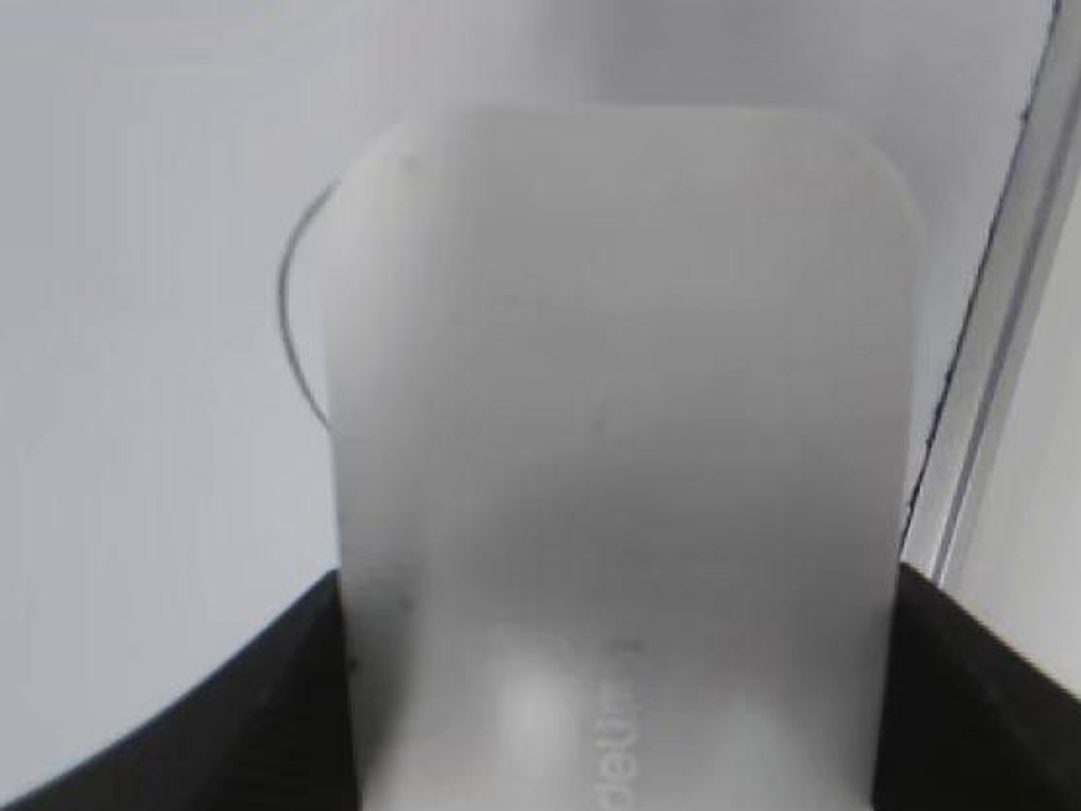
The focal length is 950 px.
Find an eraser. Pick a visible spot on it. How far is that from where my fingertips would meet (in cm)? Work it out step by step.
Where the fingertips would meet: at (616, 629), depth ≈ 12.1 cm
Eraser: at (612, 505), depth ≈ 10.2 cm
Forward = object depth − fingertip depth = 10.2 − 12.1 = -1.9 cm
Right of the fingertips ≈ 0.0 cm
Down from the fingertips ≈ -1.7 cm
Total distance = √(forward² + right² + down²) = √((-1.9)² + 0.0² + (-1.7)²) = 2.5 cm
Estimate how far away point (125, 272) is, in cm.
23.6
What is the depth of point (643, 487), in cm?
10.2
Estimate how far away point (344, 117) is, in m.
0.23
